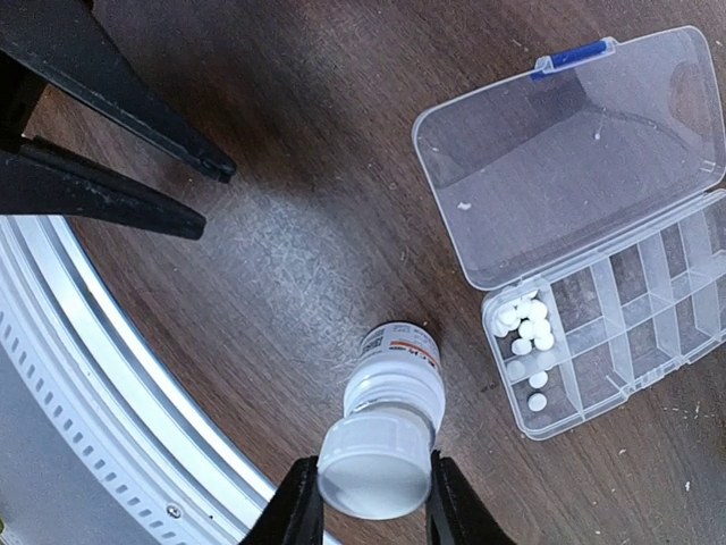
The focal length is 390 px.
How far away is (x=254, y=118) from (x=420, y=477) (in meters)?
0.137

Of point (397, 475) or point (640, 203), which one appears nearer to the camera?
point (397, 475)

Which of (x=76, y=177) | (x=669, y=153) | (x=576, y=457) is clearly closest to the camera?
(x=76, y=177)

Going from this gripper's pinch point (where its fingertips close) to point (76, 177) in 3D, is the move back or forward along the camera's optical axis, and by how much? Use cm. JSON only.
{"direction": "back", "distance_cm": 3.0}

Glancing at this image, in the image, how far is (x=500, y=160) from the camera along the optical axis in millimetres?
135

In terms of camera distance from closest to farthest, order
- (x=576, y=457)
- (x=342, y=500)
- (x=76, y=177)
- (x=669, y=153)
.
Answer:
1. (x=76, y=177)
2. (x=342, y=500)
3. (x=669, y=153)
4. (x=576, y=457)

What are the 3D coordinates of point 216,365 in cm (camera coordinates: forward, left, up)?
(16.4, 7.0, -4.4)

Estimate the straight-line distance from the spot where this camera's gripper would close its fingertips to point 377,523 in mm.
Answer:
113

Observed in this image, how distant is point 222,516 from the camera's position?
0.602 ft

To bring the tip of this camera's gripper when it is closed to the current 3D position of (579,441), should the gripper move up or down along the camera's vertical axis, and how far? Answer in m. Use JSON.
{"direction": "down", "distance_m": 0.027}

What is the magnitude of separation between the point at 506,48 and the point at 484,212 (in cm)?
6.7

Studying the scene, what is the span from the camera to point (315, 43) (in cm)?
13.3

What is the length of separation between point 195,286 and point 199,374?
0.141 feet

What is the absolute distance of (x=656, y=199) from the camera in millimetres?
128

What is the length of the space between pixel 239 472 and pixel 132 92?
0.182m

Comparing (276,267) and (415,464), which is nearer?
(415,464)

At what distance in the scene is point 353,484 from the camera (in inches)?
3.22

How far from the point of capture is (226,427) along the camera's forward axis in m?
0.170

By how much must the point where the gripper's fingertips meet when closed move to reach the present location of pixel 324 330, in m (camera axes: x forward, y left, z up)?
(0.062, 0.019, 0.030)

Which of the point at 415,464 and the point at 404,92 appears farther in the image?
the point at 404,92

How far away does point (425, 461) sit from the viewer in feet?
0.271

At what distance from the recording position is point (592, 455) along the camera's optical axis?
154 mm

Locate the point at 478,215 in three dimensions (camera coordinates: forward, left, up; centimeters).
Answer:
(13.9, -4.1, 2.0)

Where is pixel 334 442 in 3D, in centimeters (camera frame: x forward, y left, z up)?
(8.4, 0.8, -4.1)

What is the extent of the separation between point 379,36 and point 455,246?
0.285 feet

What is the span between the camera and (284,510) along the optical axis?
67mm

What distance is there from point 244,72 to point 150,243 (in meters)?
0.086
